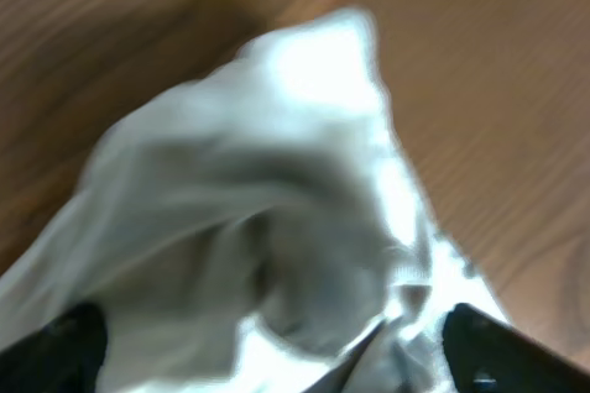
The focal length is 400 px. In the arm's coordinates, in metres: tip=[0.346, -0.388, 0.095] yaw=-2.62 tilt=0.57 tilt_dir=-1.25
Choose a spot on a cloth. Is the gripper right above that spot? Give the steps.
Cloth: at (247, 240)
Where the gripper would land: (248, 275)
Offset right in the image ≈ -0.003 m
Offset up in the image ≈ 0.018 m
Image right, in the arm's axes = (cos(yaw), sin(yaw)) = (cos(-2.62), sin(-2.62)) = (-0.867, -0.498)
Image up, in the arm's axes = (-sin(yaw), cos(yaw)) = (0.498, -0.867)
Move = offset right × image right + offset up × image up = -0.003 × (-0.867, -0.498) + 0.018 × (0.498, -0.867) = (0.012, -0.014) m
New position = tip + move = (0.346, -0.388) + (0.012, -0.014) = (0.358, -0.402) m
Distance to move = √(0.012² + (-0.014)²) = 0.018 m
Lined up (within 0.02 m)? 0.018 < 0.02, so yes
